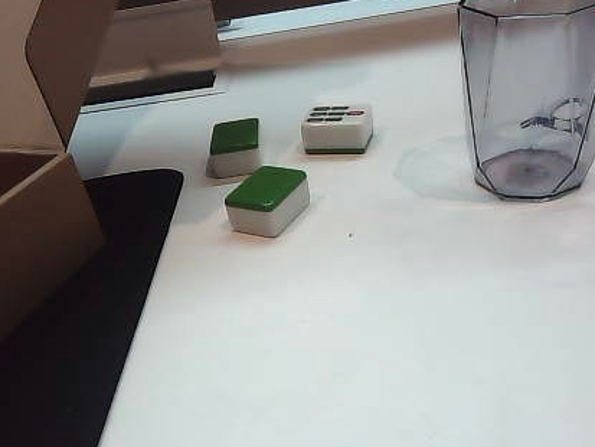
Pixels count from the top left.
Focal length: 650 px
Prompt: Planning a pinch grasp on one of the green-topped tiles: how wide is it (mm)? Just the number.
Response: 53

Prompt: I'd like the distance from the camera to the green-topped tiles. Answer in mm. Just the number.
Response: 373

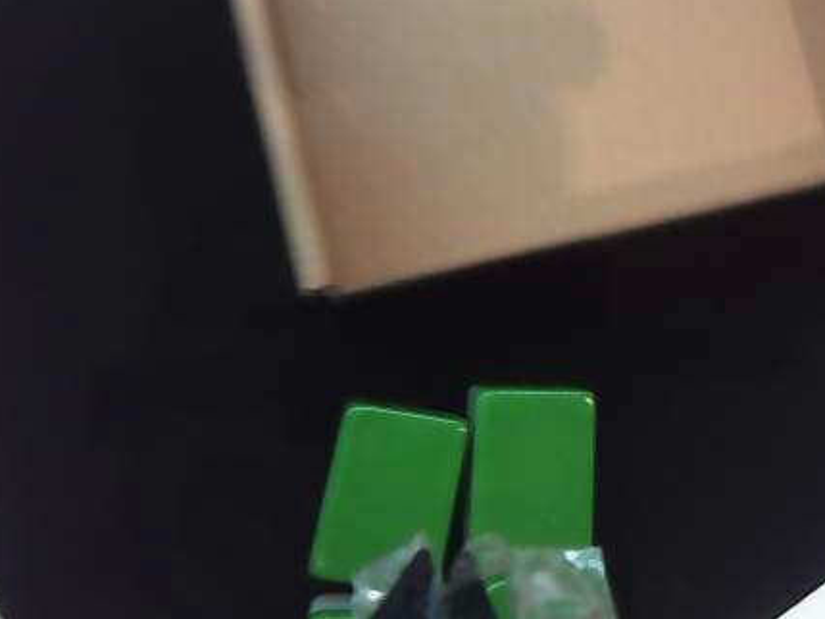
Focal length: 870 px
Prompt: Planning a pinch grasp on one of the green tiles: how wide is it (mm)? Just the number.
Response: 33

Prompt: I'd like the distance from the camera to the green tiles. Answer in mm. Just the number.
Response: 229

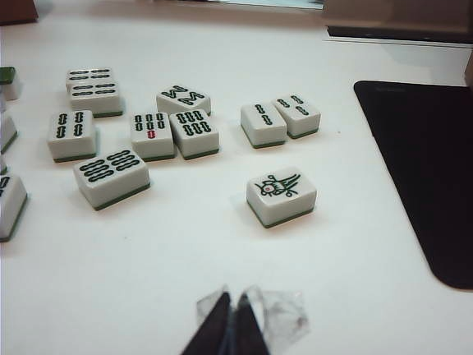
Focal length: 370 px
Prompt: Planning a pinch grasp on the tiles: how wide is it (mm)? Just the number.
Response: 49

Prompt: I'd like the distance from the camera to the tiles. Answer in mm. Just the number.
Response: 265

